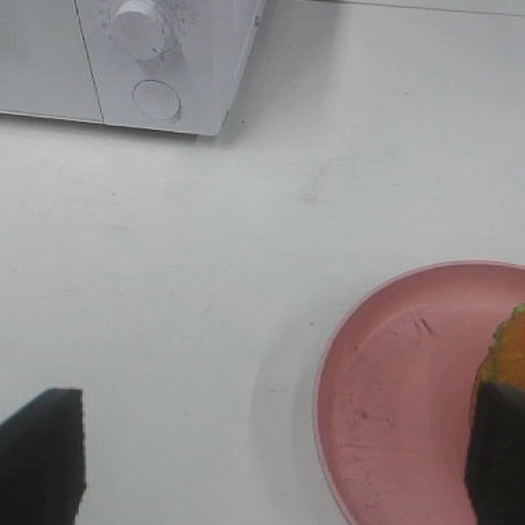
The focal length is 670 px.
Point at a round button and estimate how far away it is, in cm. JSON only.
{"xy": [158, 100], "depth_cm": 50.3}
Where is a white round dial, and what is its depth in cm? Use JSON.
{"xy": [141, 26], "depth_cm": 43.9}
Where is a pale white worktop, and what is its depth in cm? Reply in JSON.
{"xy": [114, 272], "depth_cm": 45.4}
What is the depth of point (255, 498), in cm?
35.6
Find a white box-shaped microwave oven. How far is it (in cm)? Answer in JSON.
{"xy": [48, 34], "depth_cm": 47.5}
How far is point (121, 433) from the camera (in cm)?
37.9
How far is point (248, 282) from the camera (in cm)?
45.0
